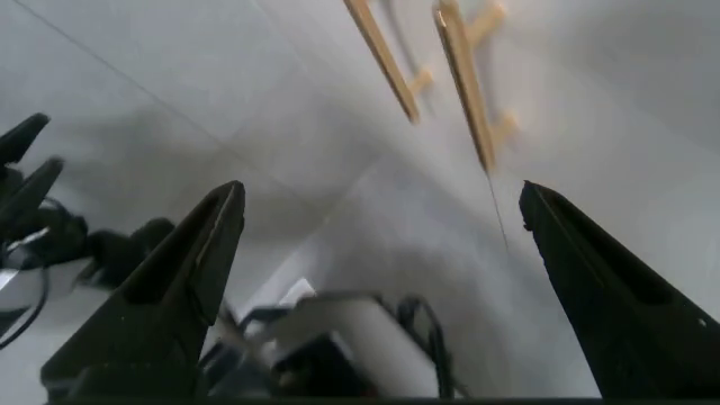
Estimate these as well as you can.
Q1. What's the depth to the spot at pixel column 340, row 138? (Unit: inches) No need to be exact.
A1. 35

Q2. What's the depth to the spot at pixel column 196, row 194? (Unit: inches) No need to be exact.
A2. 31

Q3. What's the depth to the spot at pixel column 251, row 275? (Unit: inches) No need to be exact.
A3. 40

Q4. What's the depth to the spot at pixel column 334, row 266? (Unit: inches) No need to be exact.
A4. 38

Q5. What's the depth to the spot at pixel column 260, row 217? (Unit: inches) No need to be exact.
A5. 36

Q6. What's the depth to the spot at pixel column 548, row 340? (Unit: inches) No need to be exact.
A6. 26

